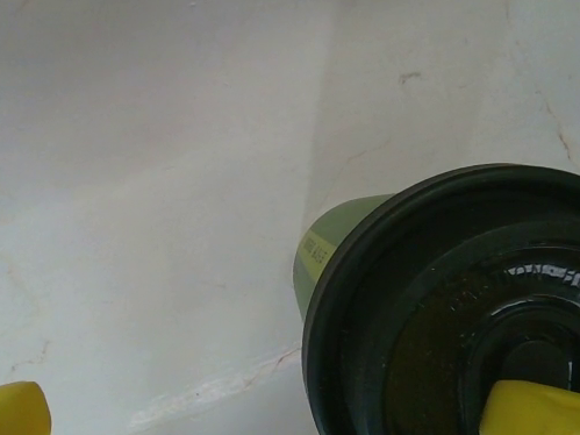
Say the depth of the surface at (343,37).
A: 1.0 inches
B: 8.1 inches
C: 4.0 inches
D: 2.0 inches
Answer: B
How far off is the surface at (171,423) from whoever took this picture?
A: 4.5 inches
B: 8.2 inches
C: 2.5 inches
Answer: B
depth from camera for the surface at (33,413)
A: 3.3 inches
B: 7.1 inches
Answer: A
